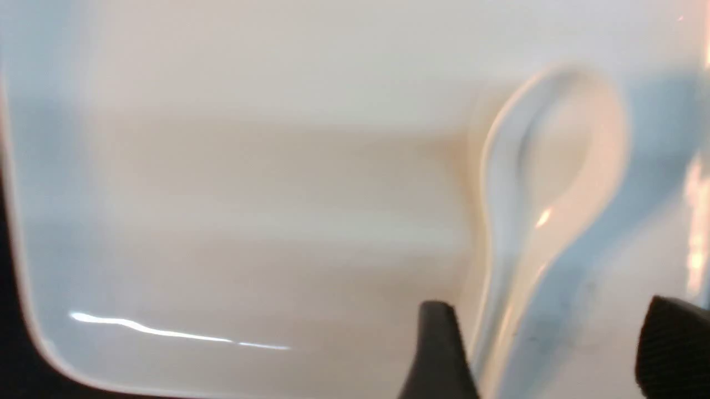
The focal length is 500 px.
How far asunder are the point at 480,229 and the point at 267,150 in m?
0.08

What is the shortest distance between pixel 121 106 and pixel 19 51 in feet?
0.12

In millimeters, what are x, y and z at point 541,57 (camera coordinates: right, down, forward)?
(56, -48, 161)

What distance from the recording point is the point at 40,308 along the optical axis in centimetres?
18.5

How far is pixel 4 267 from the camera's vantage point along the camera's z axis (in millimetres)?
196

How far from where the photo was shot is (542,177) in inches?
6.64

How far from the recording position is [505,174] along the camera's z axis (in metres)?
0.17

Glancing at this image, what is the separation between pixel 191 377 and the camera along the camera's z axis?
19.2 centimetres

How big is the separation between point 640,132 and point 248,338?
0.15 m

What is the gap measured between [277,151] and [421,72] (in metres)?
0.06

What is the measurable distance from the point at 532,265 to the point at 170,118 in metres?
0.14

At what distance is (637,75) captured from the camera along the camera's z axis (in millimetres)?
158

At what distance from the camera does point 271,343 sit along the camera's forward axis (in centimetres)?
19.1

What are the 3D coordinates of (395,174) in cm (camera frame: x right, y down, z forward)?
(1.1, -1.2, 17.4)

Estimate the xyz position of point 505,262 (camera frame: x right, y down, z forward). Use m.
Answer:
(0.049, 0.019, 0.177)

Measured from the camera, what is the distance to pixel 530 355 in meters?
0.18

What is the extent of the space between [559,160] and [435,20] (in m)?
0.06

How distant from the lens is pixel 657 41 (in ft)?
0.51
